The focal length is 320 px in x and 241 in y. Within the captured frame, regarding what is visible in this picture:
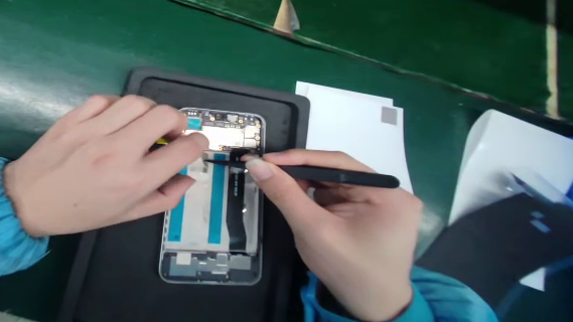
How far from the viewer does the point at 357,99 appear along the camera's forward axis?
1.165 feet

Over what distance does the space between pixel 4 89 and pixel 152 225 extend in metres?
0.18

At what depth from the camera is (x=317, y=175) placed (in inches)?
9.79

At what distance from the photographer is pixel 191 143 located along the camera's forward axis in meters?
0.20

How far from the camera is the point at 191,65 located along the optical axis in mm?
266

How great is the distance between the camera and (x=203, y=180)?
26.8 centimetres

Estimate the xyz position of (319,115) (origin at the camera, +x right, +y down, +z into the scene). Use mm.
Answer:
(31, -54, 335)

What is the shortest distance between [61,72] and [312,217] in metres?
0.22

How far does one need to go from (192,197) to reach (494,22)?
0.41 metres

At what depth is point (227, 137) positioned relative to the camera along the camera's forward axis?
270 mm

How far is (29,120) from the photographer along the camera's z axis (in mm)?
199

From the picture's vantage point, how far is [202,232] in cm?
27.1

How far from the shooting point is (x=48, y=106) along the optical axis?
206 mm

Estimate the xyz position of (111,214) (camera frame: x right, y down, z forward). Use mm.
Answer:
(-92, 45, 180)

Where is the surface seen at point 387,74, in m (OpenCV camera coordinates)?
(0.096, -0.111, 0.366)
